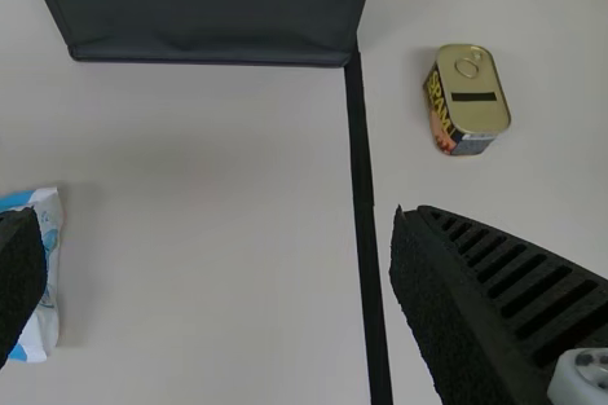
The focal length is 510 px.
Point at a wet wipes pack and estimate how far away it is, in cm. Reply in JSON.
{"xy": [39, 338], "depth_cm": 39.7}
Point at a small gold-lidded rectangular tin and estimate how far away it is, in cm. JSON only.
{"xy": [465, 93], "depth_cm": 46.6}
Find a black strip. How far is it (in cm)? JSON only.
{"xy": [355, 100], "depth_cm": 51.4}
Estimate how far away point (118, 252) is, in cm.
44.3
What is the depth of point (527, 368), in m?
0.068
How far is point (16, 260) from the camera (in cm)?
10.1
